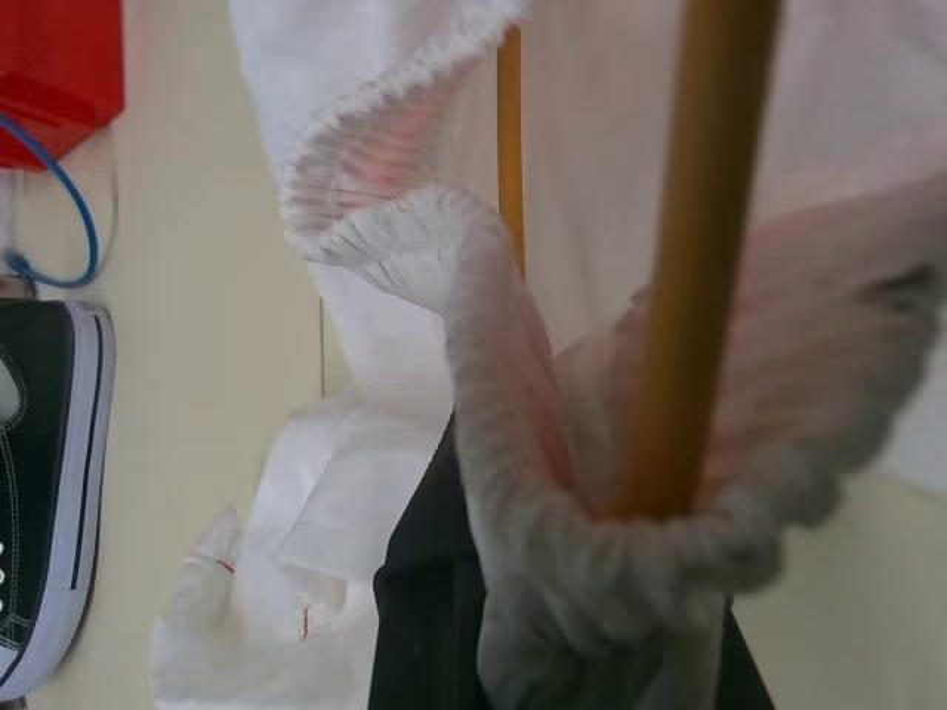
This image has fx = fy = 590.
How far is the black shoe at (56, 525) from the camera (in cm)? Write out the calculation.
Physical size: about 25.6 cm
Edge pixels: (56, 303), (56, 664)
Apparent size = 664 - 303 = 361 px
Depth = focal length * physical size / apparent size = 590 * 25.6 / 361 = 41.8 cm
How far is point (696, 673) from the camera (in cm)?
6.0
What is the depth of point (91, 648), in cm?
40.1
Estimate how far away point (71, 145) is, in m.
0.455
